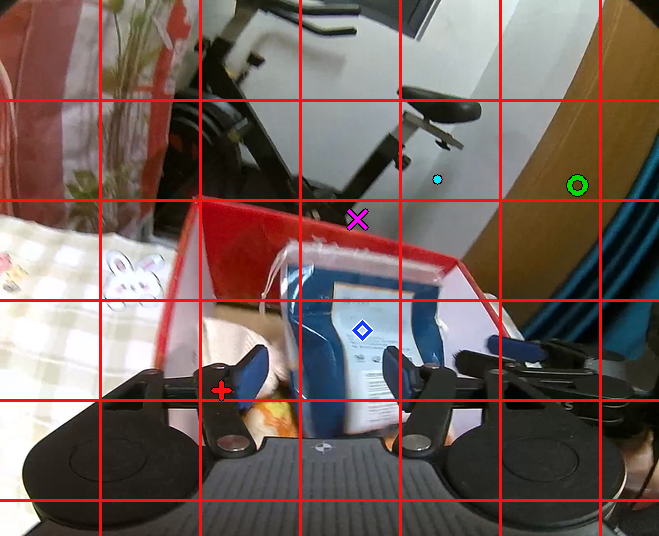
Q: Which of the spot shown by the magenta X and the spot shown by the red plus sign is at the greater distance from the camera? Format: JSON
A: {"result": "spot shown by the magenta X"}
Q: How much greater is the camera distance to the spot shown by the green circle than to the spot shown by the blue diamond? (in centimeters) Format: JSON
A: {"result_cm": 23.5}
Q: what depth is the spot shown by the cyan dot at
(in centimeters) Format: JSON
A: {"result_cm": 99.6}
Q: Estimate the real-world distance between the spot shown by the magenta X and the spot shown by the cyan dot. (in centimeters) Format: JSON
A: {"result_cm": 36.6}
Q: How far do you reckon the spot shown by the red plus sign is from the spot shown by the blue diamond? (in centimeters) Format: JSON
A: {"result_cm": 16.6}
